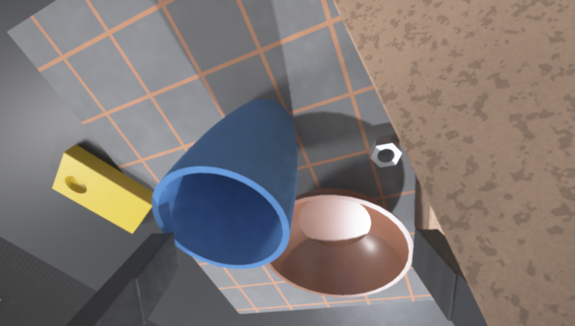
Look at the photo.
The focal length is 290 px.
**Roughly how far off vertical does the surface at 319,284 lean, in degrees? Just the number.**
21

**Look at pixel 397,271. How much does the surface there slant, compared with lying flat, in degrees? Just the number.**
69

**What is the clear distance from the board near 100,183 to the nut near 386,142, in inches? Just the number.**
7

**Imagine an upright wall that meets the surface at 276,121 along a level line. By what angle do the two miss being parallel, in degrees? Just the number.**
8

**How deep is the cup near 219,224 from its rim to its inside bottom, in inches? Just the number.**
3

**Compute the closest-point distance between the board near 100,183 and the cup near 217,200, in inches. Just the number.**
4

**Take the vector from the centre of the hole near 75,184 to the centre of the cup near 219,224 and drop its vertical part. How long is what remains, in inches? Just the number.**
7

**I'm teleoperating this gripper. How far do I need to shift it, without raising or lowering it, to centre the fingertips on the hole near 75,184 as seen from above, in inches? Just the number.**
7

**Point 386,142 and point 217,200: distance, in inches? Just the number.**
4

